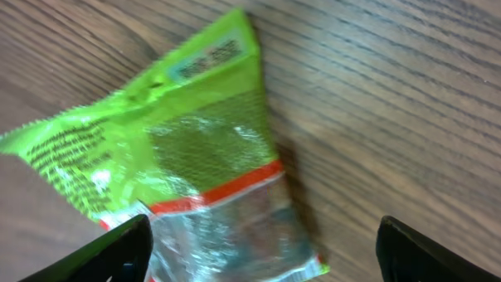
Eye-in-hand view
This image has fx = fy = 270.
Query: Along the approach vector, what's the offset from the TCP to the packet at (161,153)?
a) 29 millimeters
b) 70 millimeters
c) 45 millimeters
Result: c)
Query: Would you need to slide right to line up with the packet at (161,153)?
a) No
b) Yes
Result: a)
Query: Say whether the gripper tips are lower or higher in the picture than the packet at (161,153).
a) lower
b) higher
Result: a)
